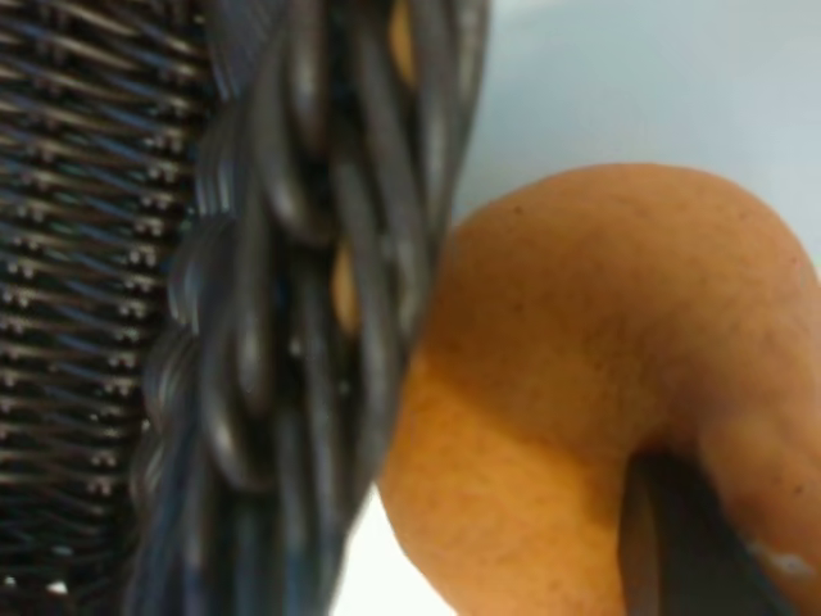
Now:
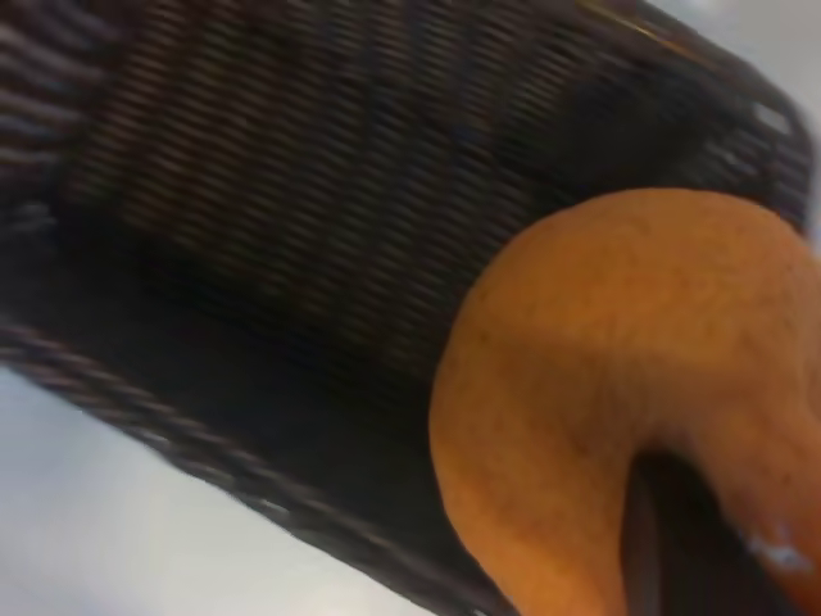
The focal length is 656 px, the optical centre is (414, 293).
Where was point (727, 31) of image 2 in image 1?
out of view
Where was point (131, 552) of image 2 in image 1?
out of view
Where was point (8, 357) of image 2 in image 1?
out of view
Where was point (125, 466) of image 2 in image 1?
out of view
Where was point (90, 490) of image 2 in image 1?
out of view
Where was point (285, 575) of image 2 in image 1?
out of view
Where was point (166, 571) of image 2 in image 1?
out of view
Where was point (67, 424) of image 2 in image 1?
out of view
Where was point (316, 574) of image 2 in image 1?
out of view
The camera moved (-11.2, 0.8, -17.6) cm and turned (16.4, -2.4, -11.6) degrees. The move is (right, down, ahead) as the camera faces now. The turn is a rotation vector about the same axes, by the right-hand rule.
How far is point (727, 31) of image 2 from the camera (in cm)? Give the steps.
In image 1: out of view, so can't triangulate
Depth ≈ 35.5 cm
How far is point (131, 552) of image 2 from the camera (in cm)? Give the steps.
In image 1: out of view, so can't triangulate
Depth ≈ 32.3 cm
